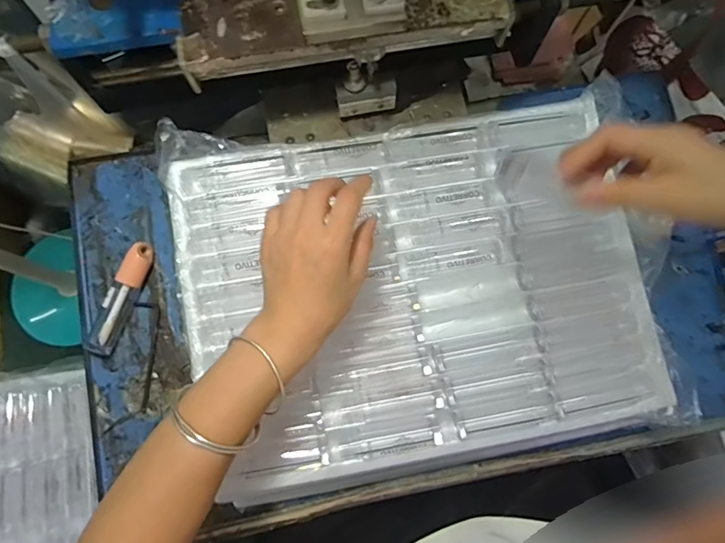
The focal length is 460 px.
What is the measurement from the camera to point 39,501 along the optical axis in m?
0.620

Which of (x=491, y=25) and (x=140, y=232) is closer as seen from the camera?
(x=491, y=25)

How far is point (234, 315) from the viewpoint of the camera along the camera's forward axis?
0.411 m

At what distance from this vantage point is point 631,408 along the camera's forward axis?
410mm

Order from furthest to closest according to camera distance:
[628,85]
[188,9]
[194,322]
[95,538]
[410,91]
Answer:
[628,85] → [410,91] → [194,322] → [188,9] → [95,538]

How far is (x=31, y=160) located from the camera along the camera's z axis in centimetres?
54.4

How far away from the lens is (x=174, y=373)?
1.524 ft

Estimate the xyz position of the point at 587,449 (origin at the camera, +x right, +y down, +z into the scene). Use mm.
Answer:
(232, 183, 471)

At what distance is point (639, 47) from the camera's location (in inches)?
21.58

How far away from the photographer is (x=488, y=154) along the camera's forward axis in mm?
441

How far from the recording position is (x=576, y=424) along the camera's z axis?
41.2 centimetres

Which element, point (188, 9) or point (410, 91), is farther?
point (410, 91)

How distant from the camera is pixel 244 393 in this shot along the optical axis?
30.8 cm

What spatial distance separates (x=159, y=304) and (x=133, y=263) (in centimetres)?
4.9

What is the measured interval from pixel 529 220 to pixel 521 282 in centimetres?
5.9

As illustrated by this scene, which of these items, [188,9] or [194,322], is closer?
[188,9]

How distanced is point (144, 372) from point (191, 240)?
150 mm

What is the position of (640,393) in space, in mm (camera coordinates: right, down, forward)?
(250, 110, 411)

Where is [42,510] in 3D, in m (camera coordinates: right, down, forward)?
(-0.431, 0.322, 0.617)

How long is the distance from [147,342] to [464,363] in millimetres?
315

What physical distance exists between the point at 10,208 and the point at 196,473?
103.4cm

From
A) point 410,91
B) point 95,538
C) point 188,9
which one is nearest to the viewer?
point 95,538

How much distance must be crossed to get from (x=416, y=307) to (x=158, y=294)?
10.47 inches
